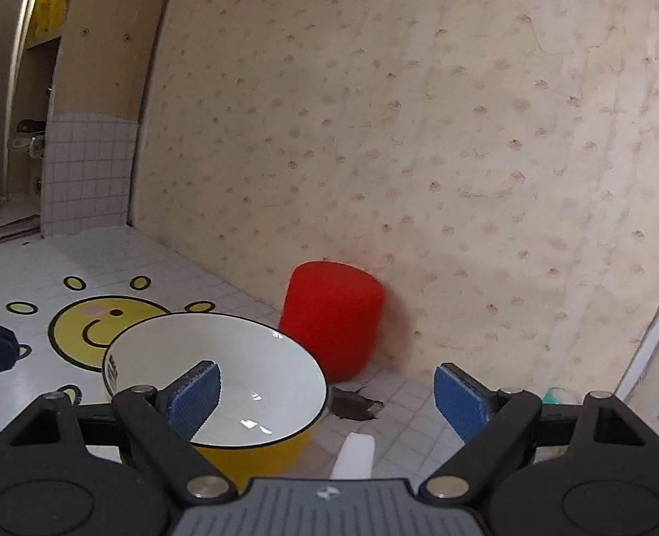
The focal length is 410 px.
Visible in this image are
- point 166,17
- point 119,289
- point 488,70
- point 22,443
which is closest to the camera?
point 22,443

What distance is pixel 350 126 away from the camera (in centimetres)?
33.0

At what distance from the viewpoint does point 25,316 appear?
0.278 m

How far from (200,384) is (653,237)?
0.285 meters

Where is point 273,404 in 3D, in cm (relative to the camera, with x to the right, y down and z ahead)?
(-3.2, 7.7, 22.1)

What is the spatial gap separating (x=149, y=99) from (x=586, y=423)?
1.826ft

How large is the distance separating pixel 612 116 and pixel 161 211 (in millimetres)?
494

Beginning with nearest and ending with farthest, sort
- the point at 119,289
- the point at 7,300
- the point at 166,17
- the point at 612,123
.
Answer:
the point at 612,123 < the point at 7,300 < the point at 119,289 < the point at 166,17

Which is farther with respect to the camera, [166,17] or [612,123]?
[166,17]

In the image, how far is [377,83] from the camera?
30.7 cm

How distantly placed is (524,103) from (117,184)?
1.613 feet

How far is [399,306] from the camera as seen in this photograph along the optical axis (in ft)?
1.118

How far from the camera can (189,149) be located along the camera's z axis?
17.35 inches

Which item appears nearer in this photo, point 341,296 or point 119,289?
point 341,296

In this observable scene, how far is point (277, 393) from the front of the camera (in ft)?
0.733

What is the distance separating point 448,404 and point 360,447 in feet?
0.205

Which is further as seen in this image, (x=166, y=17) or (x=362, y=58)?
(x=166, y=17)

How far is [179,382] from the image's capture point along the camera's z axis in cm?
11.6

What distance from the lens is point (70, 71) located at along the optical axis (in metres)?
0.373

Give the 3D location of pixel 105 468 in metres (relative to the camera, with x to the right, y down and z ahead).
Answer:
(-0.038, 0.034, 0.056)

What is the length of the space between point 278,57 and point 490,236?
25.2 cm

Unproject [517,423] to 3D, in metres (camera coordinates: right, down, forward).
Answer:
(0.042, 0.034, 0.080)

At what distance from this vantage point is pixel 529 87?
0.247m
